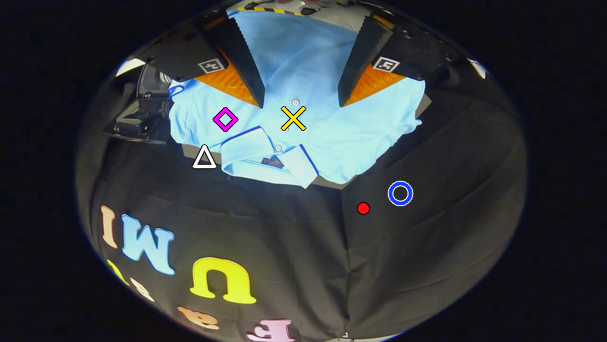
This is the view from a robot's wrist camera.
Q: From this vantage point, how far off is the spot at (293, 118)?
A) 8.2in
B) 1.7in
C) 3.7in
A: A
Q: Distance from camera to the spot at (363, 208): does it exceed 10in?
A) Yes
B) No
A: A
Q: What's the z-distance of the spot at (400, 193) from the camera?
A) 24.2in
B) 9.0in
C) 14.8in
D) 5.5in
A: A
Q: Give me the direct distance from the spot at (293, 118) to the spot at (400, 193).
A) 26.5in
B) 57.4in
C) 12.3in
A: A
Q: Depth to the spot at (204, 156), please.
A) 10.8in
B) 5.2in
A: A
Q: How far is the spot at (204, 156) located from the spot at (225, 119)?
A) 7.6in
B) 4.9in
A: B
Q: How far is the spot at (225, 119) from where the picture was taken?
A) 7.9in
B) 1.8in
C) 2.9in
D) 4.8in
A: A
